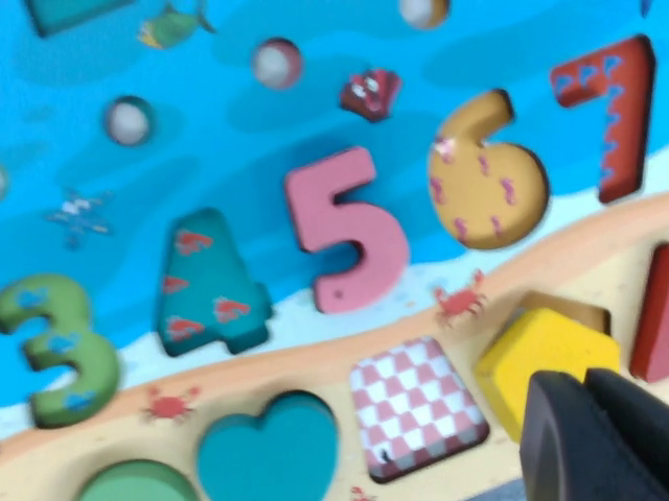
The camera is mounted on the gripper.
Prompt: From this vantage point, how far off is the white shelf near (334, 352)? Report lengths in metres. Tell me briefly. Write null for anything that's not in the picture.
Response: null

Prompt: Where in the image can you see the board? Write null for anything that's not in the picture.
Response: (208, 115)

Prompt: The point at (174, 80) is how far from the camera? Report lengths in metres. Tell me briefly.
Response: The camera is separated from the point at (174, 80) by 0.165 metres.

